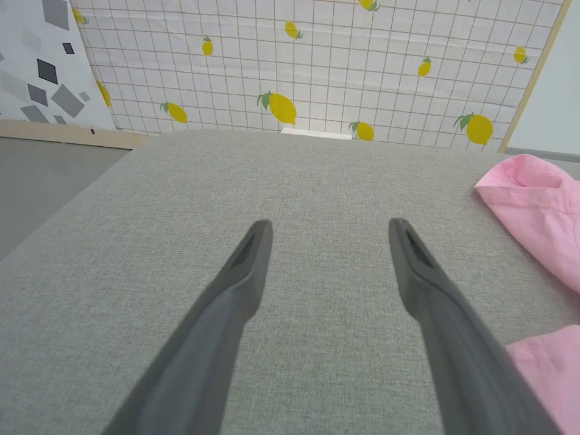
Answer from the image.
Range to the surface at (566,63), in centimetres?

76.2

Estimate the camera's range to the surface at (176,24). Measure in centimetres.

75.7

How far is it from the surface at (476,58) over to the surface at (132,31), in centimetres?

86.7

